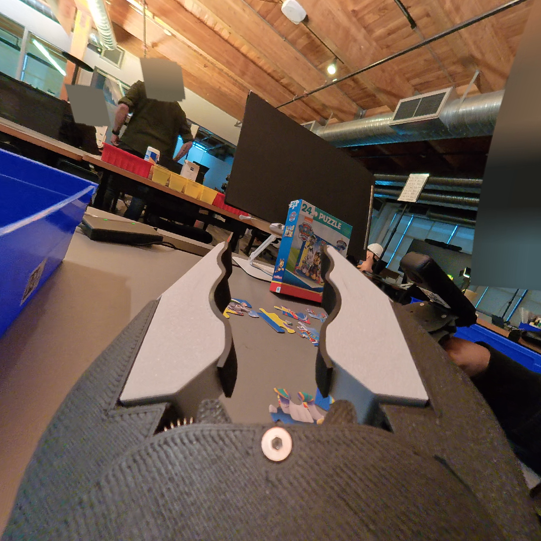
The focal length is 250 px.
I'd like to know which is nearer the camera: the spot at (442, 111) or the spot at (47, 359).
The spot at (47, 359).
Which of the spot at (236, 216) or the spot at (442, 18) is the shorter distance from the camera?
The spot at (236, 216).
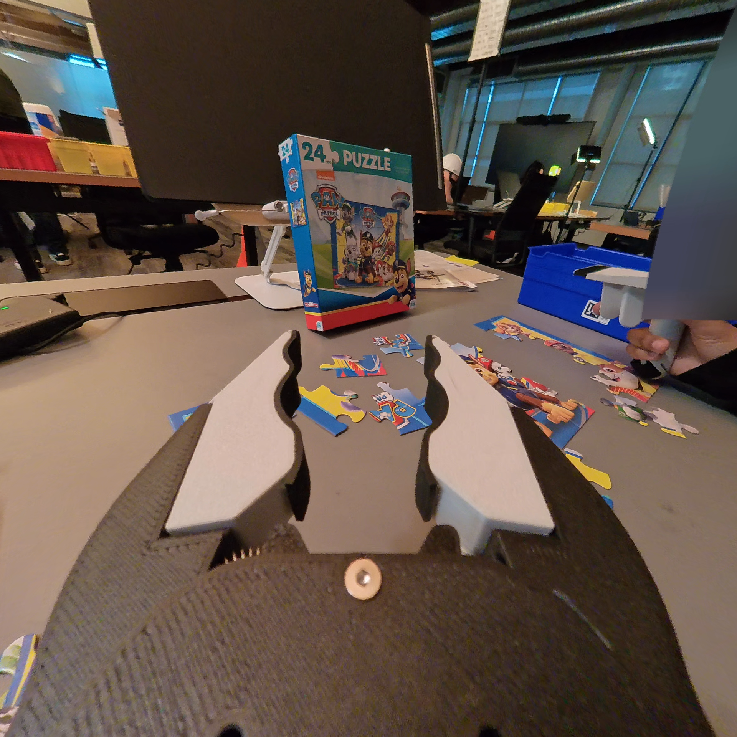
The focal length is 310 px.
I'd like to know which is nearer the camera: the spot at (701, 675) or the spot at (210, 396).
The spot at (701, 675).
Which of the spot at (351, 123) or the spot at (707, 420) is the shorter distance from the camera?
The spot at (707, 420).
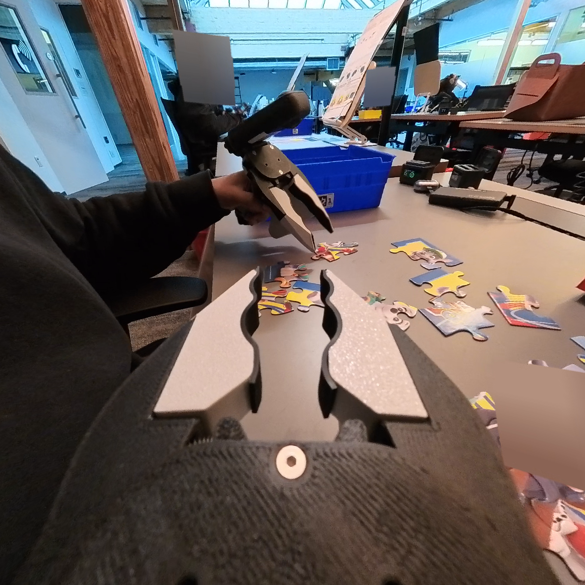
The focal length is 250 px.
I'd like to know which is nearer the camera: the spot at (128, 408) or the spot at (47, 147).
The spot at (128, 408).
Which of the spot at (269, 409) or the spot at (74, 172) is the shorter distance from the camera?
The spot at (269, 409).
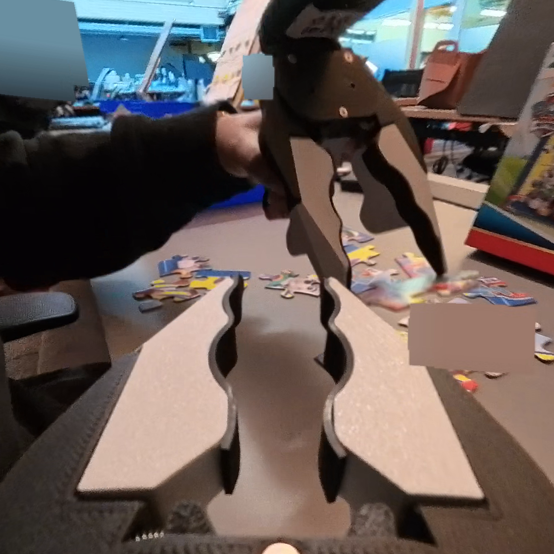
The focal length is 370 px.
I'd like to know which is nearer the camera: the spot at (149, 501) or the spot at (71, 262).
The spot at (149, 501).
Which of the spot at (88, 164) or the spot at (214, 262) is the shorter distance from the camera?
The spot at (88, 164).
